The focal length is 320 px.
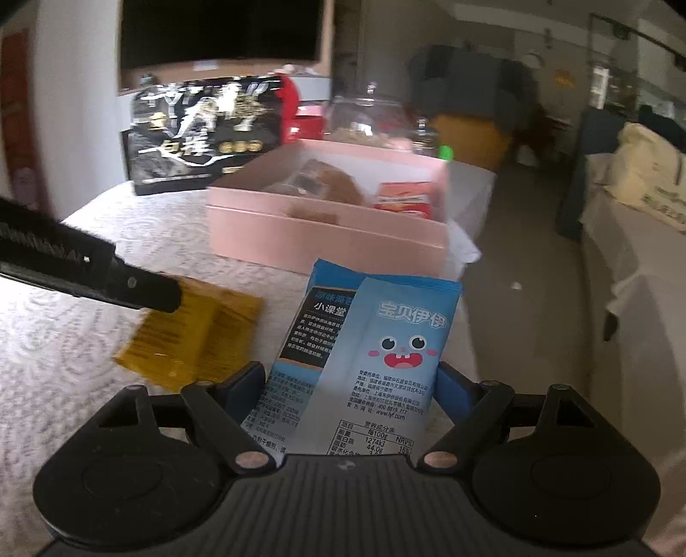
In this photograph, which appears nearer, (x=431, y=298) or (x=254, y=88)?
(x=431, y=298)

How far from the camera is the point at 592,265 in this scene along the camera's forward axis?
112.5 centimetres

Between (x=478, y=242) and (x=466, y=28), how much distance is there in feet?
13.04

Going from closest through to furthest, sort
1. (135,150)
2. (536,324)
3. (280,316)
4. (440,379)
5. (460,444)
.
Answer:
(460,444) < (440,379) < (280,316) < (135,150) < (536,324)

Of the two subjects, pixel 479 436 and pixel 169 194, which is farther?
pixel 169 194

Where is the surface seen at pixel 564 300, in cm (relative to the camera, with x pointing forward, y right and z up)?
(116.0, 95.2, -4.7)

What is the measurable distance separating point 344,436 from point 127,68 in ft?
6.34

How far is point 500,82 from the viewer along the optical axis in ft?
4.25

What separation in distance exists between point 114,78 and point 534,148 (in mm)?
3856

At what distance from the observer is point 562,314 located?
42.70 inches

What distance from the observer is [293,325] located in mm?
150

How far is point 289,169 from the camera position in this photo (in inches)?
14.72

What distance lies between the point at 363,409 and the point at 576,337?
122.3 cm

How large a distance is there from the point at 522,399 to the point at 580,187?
6.923 feet

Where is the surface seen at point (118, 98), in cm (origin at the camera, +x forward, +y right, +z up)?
(106.3, -112.5, 94.7)

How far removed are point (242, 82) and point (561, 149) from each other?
157.07 inches

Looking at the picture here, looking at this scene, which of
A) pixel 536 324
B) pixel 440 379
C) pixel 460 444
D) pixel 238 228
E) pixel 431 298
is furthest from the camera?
pixel 536 324

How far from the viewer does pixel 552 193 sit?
249.2 centimetres

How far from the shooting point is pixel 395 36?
252.3cm

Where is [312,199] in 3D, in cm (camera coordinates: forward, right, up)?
(22.4, -2.4, 6.5)

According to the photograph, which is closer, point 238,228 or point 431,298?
point 431,298

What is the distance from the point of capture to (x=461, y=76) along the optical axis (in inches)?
52.41

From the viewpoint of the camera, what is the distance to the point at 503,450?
55 mm
